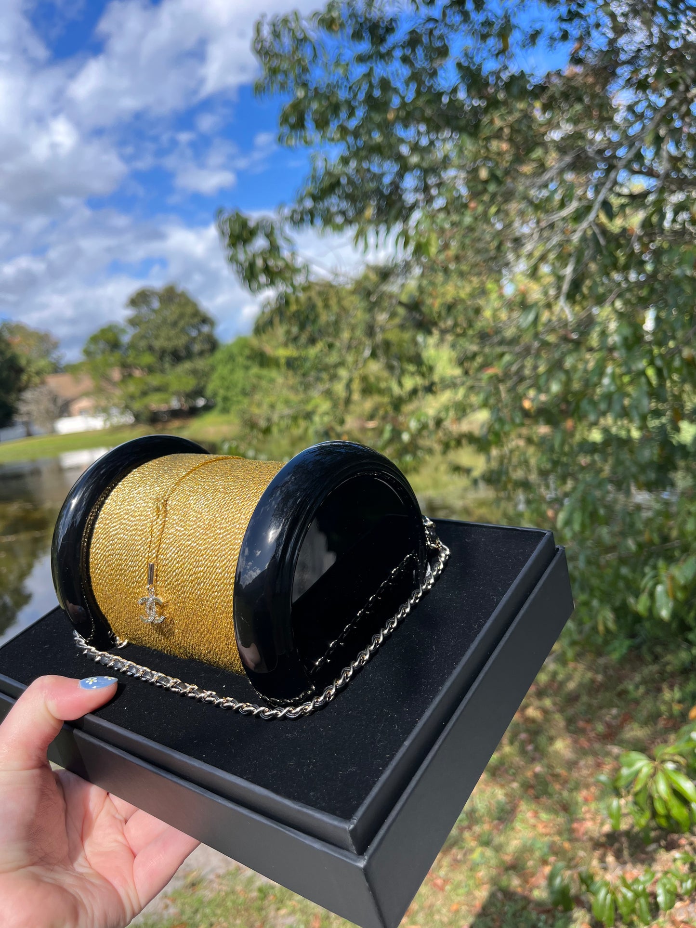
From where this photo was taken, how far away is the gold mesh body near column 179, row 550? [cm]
The distance from the camera to the gold mesh body near column 179, row 550 comes out to 32.4cm.
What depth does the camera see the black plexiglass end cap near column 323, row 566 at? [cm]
By my estimate, the black plexiglass end cap near column 323, row 566 is 30.2cm from the camera.
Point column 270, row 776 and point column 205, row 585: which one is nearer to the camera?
Out of point column 270, row 776 and point column 205, row 585, closest to the camera is point column 270, row 776.
